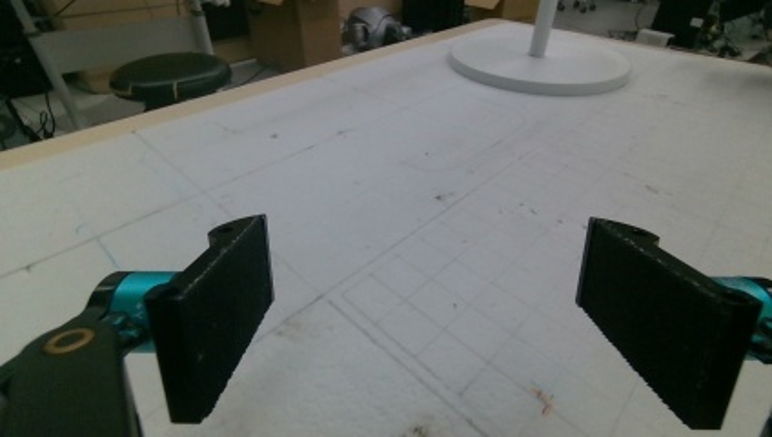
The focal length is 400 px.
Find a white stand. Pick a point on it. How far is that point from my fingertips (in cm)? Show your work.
Where the fingertips would meet: pixel (419, 244), depth ≈ 11.4 cm
White stand: pixel (579, 70), depth ≈ 43.0 cm
Forward = object depth - fingertip depth = 43.0 - 11.4 = 31.6 cm
Right of the fingertips ≈ 20.2 cm
Down from the fingertips ≈ -17.0 cm
Total distance = √(forward² + right² + down²) = √(31.6² + 20.2² + (-17.0)²) = 41.2 cm
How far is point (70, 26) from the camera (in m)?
1.490
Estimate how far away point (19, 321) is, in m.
0.177
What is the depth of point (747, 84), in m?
0.431
